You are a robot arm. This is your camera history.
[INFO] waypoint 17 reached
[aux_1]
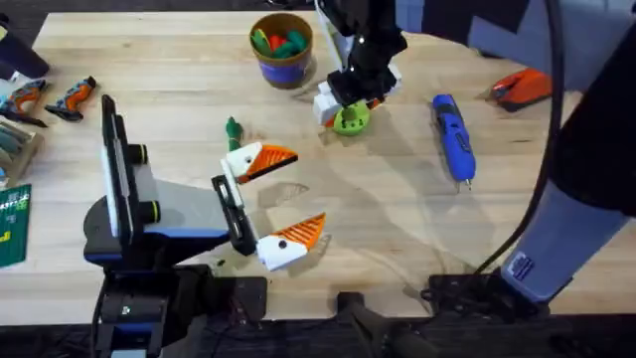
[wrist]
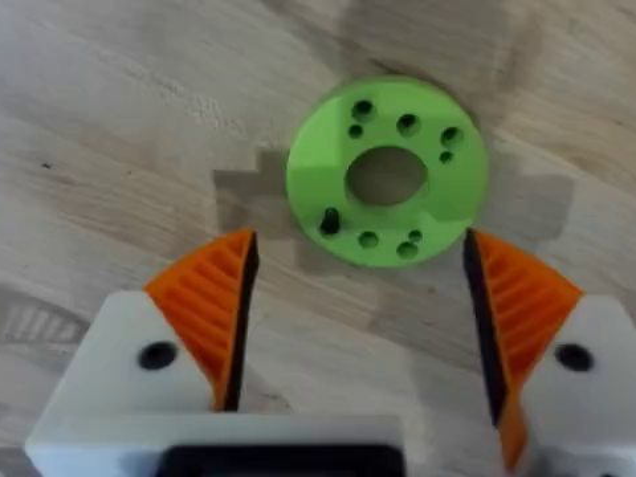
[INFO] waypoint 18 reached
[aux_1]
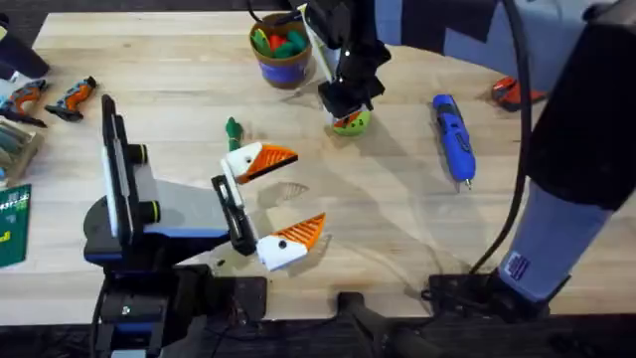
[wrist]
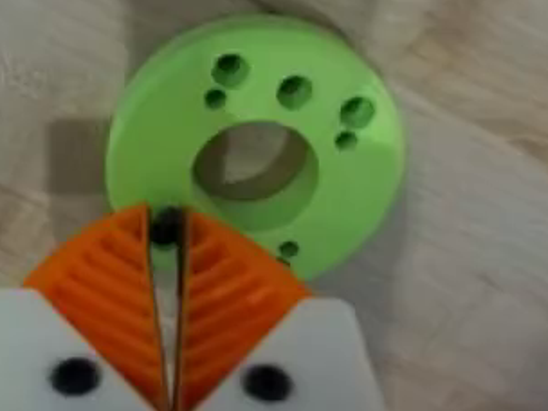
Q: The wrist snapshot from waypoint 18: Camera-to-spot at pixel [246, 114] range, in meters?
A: Close to 0.19 metres.
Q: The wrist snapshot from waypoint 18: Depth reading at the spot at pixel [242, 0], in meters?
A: It's roughly 0.19 metres from the lens.
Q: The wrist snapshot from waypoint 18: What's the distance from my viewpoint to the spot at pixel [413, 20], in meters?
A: About 0.20 metres.
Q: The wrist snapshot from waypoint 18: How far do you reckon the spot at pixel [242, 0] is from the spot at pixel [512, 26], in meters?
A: About 0.08 metres, straight-line.
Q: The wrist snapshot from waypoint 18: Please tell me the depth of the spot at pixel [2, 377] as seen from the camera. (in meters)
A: Looks like 0.14 metres.
